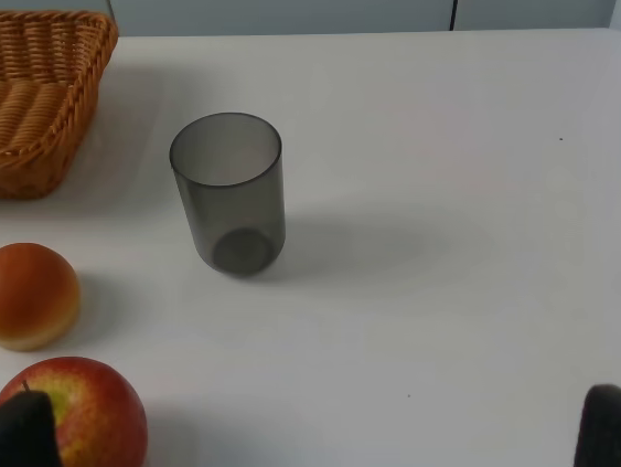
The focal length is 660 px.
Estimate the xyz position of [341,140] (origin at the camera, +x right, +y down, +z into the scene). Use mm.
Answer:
(26, -77, 554)

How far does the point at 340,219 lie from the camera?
1.628 ft

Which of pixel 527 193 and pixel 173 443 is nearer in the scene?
pixel 173 443

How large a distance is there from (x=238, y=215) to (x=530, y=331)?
0.199m

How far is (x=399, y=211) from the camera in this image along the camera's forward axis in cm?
50.0

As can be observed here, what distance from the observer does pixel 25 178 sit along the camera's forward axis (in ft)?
1.572

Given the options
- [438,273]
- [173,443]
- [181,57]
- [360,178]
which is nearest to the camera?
[173,443]

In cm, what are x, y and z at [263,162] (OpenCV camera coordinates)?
(-3.1, -4.7, 43.9)

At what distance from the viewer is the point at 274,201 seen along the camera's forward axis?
0.422m

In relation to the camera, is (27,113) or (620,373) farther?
(27,113)

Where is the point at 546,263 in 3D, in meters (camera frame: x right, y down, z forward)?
(0.162, 0.021, 0.465)

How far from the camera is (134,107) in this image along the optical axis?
0.589 meters

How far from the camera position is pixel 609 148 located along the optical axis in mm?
541

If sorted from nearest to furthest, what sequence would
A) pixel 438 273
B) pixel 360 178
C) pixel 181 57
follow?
pixel 438 273 → pixel 360 178 → pixel 181 57

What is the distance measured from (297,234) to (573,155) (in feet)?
0.757

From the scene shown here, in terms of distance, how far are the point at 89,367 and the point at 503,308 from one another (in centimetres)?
26.1

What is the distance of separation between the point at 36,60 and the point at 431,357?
428 millimetres

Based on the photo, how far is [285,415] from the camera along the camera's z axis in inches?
15.49

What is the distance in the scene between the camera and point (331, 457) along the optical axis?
1.235 ft

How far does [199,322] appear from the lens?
1.435 ft

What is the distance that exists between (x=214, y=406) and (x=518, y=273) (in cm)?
22.3

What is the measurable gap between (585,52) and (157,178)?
0.406 metres

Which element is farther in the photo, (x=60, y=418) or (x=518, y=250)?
(x=518, y=250)
